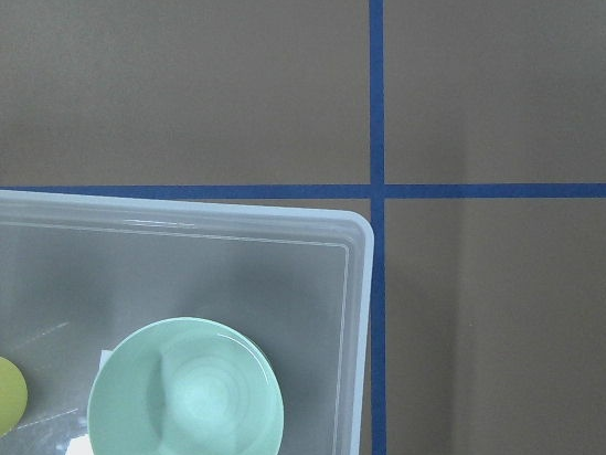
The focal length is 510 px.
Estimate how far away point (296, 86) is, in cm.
36.8
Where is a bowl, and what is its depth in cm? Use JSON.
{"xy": [184, 399], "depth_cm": 35.4}
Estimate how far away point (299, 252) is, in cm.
35.9
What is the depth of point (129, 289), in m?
0.361
